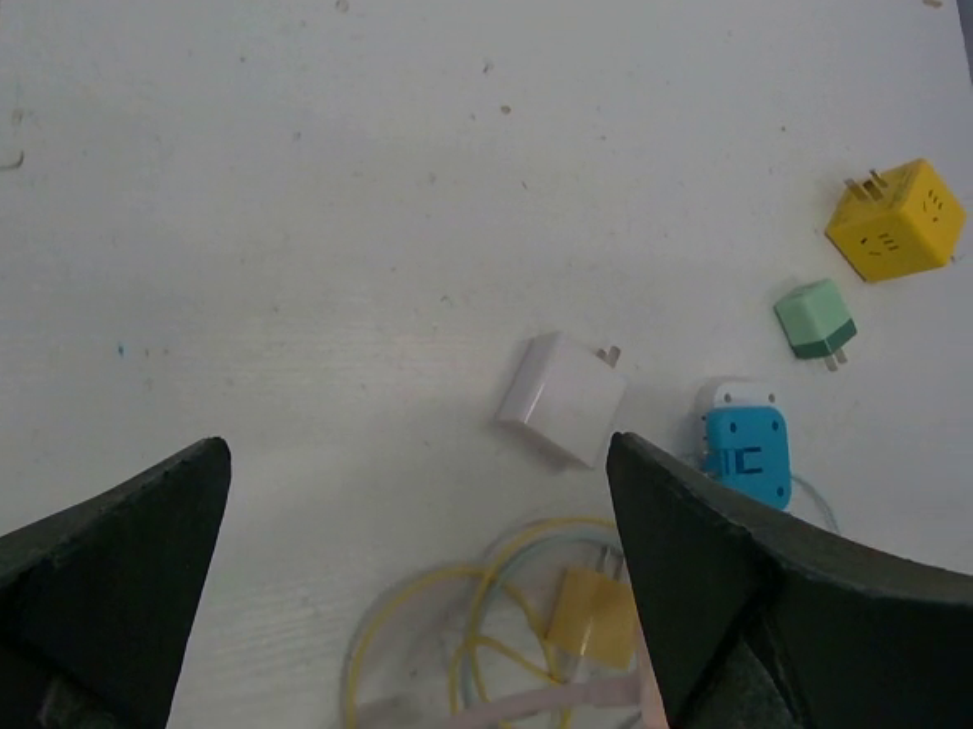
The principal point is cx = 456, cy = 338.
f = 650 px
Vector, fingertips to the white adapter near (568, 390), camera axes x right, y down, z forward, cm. (6.7, 0.3, 19.1)
